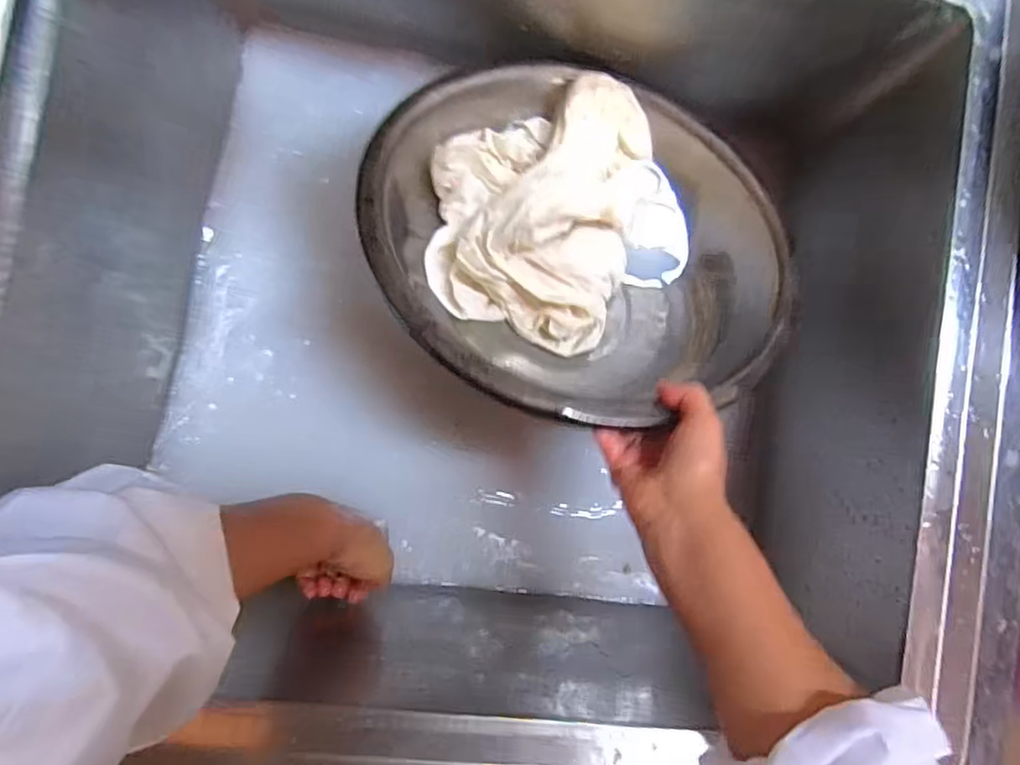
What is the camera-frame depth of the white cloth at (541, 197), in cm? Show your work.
Edges: (578, 74), (576, 357)
True size across the view ≈ 25.2 cm
Size in the image = √((578 − 576)² + (357 − 74)²) = 283 px
Focal length ≈ 620 px
Depth = focal length × true size ÷ size in the image = 620 × 25.2 ÷ 283 = 55.2 cm
